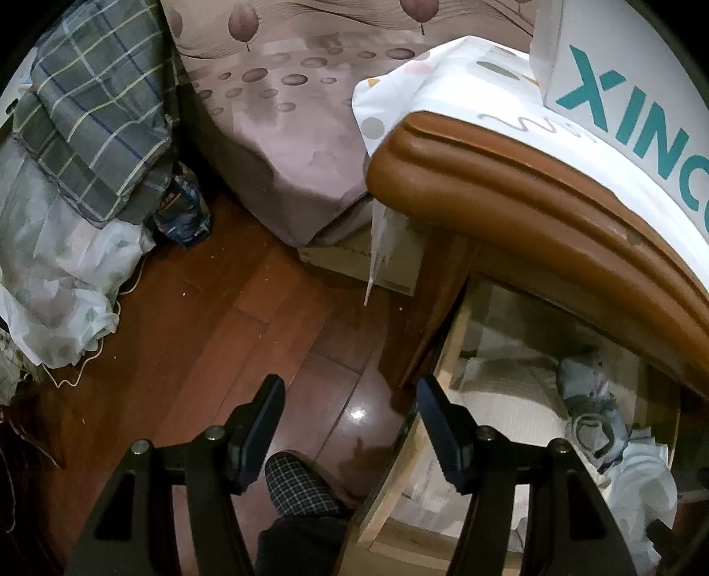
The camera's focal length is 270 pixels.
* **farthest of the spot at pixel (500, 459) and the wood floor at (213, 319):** the wood floor at (213, 319)
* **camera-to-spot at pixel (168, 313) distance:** 65.3 centimetres
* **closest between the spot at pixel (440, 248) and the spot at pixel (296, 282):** the spot at pixel (440, 248)
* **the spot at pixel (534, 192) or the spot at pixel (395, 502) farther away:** the spot at pixel (395, 502)
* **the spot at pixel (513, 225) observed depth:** 7.3 centimetres
